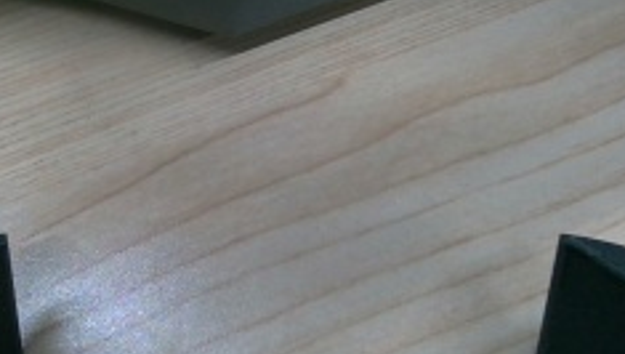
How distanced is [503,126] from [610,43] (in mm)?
41

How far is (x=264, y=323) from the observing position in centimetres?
10.5

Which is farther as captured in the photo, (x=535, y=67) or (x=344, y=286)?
(x=535, y=67)

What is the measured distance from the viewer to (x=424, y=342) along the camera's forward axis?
0.353 ft

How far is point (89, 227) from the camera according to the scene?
0.111 m

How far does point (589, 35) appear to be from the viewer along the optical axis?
157mm

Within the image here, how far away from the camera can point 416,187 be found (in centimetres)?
12.6

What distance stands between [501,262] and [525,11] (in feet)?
0.238

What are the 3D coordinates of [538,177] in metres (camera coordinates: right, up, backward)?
(0.047, 0.000, -0.131)

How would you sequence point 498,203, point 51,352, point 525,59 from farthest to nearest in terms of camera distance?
point 525,59 → point 498,203 → point 51,352

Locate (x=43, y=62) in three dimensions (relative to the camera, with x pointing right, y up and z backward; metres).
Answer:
(-0.064, 0.028, -0.133)

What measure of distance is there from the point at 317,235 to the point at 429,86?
0.159ft

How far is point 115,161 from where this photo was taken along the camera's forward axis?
0.120m

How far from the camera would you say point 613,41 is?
15.7 cm

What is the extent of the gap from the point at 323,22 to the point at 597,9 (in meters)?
0.070

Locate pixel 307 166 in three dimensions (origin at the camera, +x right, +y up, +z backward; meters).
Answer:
(-0.002, 0.002, -0.125)

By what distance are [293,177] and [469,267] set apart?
3.9cm

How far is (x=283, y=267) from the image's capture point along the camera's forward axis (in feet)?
0.367

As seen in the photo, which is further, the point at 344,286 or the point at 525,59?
the point at 525,59

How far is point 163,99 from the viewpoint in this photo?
131 mm

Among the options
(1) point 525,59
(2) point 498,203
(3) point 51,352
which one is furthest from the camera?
(1) point 525,59

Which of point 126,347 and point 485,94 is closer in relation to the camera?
point 126,347

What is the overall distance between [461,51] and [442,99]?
0.054 feet
